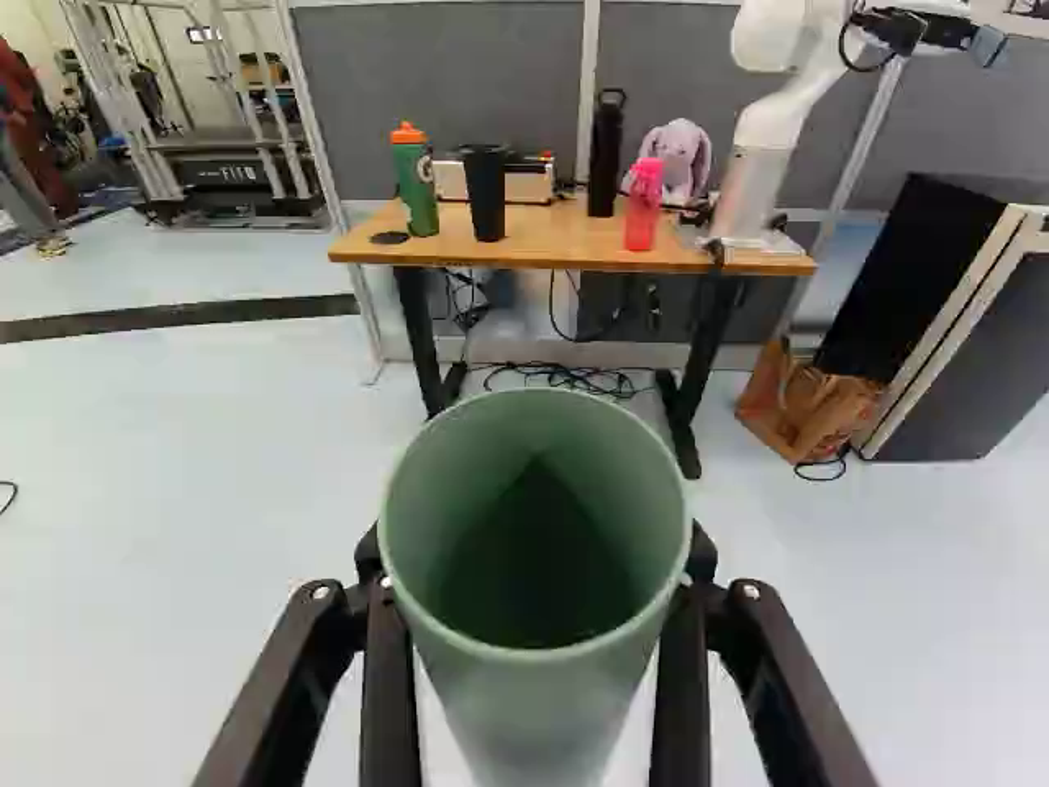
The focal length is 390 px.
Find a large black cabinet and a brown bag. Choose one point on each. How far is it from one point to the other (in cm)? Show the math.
Large black cabinet: at (907, 272), depth ≈ 109.5 cm
Brown bag: at (803, 407), depth ≈ 124.7 cm
Difference across the image ≈ 43.9 cm
Depth difference = 124.7 − 109.5 = 15.2 cm
Straight-line distance = √(difference across the image² + depth difference²) = √(43.9² + 15.2²) = 46.5 cm
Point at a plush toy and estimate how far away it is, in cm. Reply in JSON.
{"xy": [679, 151], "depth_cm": 100.8}
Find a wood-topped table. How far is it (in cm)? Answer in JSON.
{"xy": [551, 251], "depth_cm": 86.5}
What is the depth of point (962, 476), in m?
1.25
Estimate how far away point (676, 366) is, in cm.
167.8
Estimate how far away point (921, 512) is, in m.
1.15
